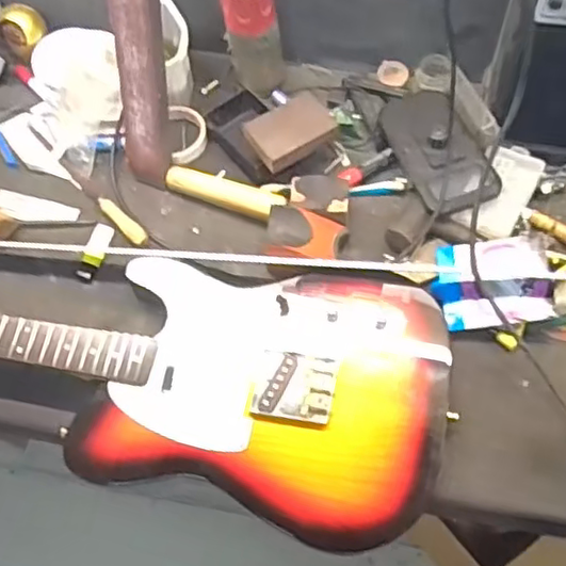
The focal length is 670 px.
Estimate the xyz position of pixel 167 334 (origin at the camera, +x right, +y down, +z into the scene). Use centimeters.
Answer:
(-13.2, 6.0, 76.4)

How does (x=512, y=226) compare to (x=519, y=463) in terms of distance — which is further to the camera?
(x=512, y=226)

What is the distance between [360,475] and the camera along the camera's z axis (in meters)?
0.67

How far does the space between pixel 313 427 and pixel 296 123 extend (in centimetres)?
39.3

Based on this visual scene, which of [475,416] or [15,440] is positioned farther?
[15,440]

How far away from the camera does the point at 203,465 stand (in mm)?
703

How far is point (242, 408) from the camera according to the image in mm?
719

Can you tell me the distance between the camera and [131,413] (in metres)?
0.72

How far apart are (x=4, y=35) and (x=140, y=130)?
31.1 cm

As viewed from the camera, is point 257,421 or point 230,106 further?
point 230,106

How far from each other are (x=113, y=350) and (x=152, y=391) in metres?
0.07

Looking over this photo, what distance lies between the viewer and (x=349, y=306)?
76.4 centimetres

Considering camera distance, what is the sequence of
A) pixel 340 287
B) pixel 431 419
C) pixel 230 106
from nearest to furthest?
pixel 431 419 < pixel 340 287 < pixel 230 106

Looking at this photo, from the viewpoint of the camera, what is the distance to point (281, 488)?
0.68 m

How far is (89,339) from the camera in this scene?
759 mm

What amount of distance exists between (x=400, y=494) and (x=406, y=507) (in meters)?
0.01

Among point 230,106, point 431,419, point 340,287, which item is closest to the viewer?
point 431,419

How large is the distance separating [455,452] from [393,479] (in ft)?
0.41

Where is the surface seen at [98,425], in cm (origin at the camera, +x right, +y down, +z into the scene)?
(-20.2, 15.7, 72.6)

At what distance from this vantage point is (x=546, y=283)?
0.77 meters

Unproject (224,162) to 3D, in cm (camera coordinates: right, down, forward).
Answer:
(-8.2, -16.7, 95.9)

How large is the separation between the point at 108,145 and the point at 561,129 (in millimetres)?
596

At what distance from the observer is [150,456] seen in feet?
2.32
